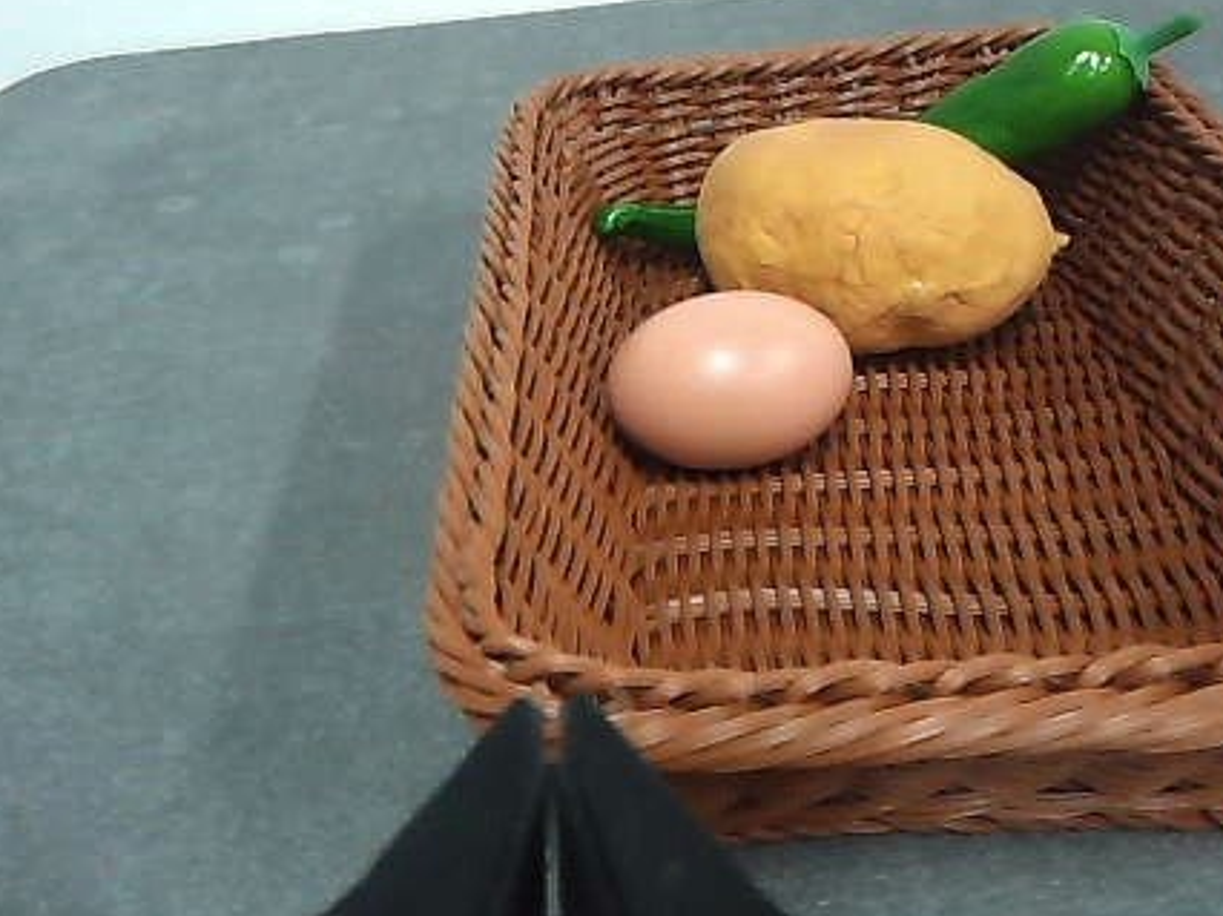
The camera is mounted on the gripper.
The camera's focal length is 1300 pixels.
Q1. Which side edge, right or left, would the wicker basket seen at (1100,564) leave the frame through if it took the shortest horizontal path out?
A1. right

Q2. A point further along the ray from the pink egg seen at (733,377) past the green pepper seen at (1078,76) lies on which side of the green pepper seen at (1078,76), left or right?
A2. right

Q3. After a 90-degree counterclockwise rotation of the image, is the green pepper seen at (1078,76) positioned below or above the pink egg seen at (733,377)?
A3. above

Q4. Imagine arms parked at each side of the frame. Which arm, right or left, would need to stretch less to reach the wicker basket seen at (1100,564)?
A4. right

